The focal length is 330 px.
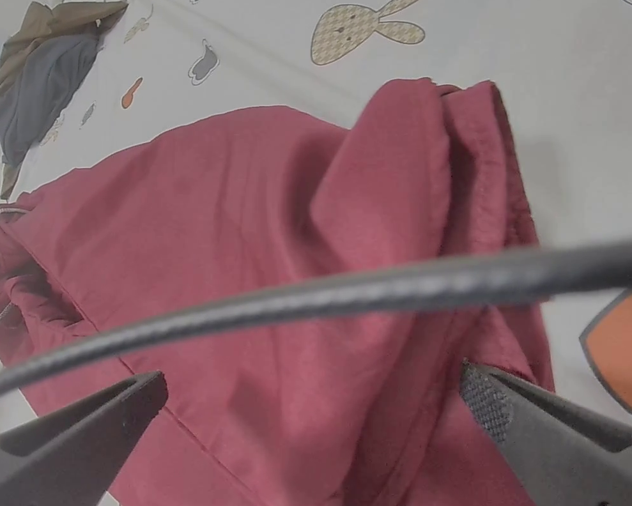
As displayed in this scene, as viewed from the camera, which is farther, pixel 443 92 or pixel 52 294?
pixel 52 294

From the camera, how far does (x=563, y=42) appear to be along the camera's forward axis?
0.390 feet

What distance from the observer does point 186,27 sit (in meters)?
0.318

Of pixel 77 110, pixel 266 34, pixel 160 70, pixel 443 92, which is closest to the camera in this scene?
pixel 443 92

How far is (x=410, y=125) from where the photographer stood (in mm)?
86

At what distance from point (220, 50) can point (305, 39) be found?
0.100m

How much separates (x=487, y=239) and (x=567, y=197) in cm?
5.7

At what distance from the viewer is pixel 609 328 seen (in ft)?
0.283

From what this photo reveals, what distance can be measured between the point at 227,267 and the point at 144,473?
4.52 inches

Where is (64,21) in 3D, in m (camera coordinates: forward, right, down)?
(0.473, -0.519, -0.457)

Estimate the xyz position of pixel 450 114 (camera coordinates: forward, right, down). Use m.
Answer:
(0.089, 0.040, -0.040)

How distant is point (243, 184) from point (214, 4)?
0.303m

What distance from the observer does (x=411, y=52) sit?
160mm

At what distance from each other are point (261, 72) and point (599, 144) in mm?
212

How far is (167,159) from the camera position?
18.2 centimetres

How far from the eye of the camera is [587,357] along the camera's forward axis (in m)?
0.091

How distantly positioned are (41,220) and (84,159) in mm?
191

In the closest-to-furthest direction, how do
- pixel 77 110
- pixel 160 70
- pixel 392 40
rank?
pixel 392 40, pixel 160 70, pixel 77 110

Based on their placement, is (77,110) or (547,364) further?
(77,110)

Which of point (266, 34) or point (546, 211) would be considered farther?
point (266, 34)

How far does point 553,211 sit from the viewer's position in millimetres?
110

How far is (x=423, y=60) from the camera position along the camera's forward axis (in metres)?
0.155

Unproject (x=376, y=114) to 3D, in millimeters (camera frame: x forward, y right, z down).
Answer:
(90, 18, -40)
